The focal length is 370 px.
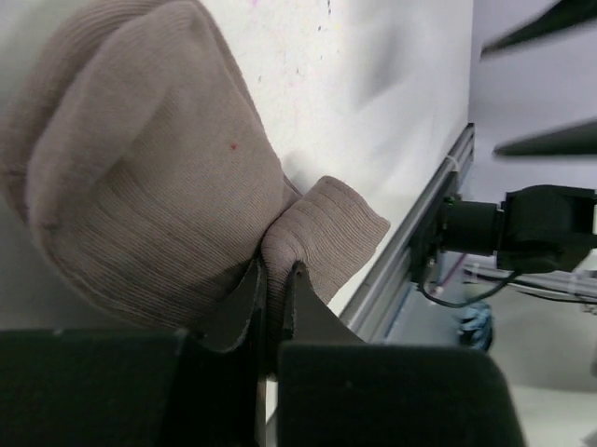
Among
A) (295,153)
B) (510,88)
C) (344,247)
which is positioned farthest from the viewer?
(510,88)

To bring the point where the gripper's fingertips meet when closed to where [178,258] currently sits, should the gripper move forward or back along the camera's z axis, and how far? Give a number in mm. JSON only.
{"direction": "back", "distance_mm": 37}

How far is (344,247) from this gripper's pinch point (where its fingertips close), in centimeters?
2.8

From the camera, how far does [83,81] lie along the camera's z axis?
82 millimetres

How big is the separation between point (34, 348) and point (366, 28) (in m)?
0.25

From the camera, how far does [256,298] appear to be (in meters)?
0.10

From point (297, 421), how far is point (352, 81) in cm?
22.0

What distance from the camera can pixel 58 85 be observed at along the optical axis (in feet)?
0.27

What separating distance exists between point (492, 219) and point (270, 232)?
1.131 ft

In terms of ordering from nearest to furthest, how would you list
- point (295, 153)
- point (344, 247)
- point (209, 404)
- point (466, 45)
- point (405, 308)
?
point (209, 404) < point (344, 247) < point (295, 153) < point (405, 308) < point (466, 45)

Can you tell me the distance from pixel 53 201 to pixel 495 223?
0.42 m

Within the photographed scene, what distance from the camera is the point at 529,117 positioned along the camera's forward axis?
588mm

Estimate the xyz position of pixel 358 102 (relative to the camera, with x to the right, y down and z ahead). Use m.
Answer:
(0.039, -0.079, 0.232)

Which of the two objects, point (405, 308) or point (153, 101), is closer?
point (153, 101)

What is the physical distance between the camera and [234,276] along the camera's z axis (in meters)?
0.13

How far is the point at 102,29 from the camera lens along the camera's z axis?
86 mm

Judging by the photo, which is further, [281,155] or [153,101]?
[281,155]

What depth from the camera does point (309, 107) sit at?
183 millimetres

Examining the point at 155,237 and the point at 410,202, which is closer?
the point at 155,237

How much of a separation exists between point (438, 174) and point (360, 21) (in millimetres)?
286

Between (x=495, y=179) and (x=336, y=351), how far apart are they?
0.74 m

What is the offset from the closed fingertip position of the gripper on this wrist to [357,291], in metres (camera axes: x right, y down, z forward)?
(0.051, 0.031, 0.121)

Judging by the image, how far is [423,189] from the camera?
1.310 feet

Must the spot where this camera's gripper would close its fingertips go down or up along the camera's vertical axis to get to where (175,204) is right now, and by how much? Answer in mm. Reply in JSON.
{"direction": "up", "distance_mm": 24}

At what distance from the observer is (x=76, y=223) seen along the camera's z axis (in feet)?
0.29

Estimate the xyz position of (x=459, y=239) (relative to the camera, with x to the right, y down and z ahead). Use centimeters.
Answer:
(18.7, 1.6, 41.9)

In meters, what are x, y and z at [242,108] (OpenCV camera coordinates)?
(-0.019, -0.041, 0.127)
